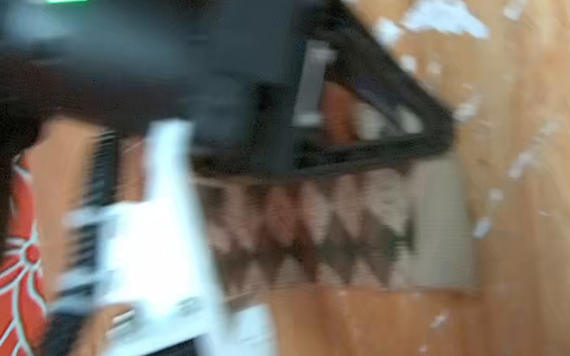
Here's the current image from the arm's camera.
The spot at pixel <377, 60> has a depth from the camera of 154mm.
Relative to the camera, the spot at pixel <0, 128> sits at a depth of 157mm.
The range offset of the spot at pixel <468, 139> beyond the spot at pixel <354, 145> is 27mm.
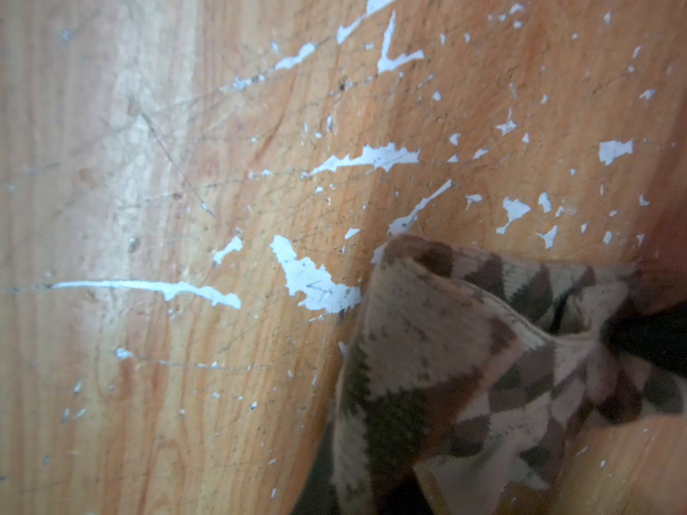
The spot at pixel <607, 75> has a depth from the camera of 107mm.
Relative to the camera, the spot at pixel <566, 35> sits at a depth of 100mm.
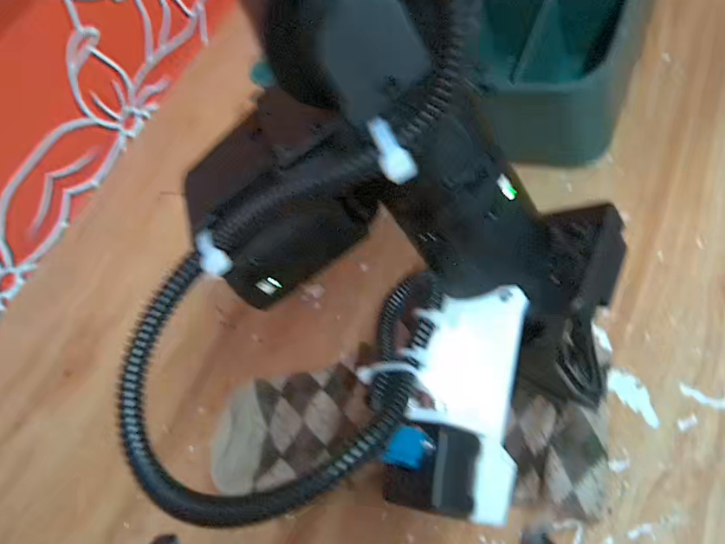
The spot at pixel <436, 303> has a depth from the camera of 271mm.
Relative to the camera, the spot at pixel <637, 123> sits at a depth of 425mm.
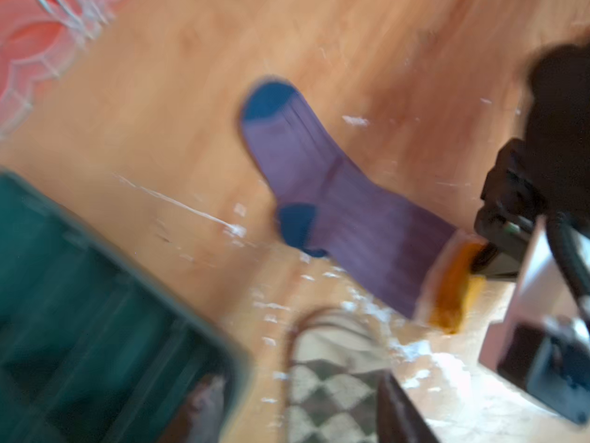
The spot at pixel <120, 166> has a depth from the camera of 371mm.
Relative to the camera, the spot at pixel <141, 137> sits at a depth of 381mm.
